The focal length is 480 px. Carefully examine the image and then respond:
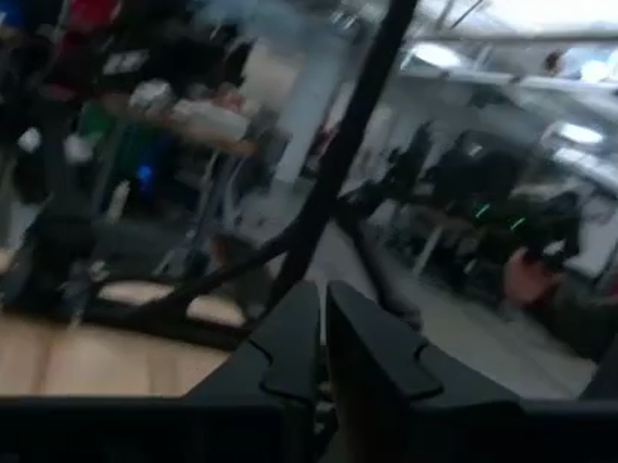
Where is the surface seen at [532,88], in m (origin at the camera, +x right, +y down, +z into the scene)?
(2.581, -1.658, 5.669)

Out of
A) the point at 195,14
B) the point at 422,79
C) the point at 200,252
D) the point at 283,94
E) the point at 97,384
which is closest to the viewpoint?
the point at 195,14

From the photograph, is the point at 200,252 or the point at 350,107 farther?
the point at 200,252

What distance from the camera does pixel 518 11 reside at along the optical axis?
5364 millimetres

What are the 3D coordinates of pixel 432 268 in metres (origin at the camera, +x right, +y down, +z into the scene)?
(1.374, 0.416, 5.479)

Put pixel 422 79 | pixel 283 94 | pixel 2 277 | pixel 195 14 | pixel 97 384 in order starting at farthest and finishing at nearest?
1. pixel 422 79
2. pixel 283 94
3. pixel 2 277
4. pixel 97 384
5. pixel 195 14

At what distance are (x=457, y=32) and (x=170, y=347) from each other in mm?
5841

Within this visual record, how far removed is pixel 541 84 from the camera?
564.8 cm

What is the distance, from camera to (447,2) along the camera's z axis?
552.2 centimetres

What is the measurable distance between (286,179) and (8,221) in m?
2.742

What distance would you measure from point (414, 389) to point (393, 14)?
2.356 feet

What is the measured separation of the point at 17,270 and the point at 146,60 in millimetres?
426

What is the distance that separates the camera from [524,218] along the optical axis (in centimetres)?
538.9

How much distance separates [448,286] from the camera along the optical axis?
17.834 ft

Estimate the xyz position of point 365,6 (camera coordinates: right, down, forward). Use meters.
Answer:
(0.620, -2.491, 5.324)

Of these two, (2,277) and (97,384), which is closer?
(97,384)

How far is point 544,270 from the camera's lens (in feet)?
17.011

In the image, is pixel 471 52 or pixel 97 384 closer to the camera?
pixel 97 384

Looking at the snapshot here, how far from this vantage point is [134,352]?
717 mm

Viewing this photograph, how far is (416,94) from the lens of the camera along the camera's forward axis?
5837mm

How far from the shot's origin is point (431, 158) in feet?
18.807

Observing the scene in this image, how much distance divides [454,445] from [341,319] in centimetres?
4.3

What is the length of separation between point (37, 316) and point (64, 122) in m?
0.304
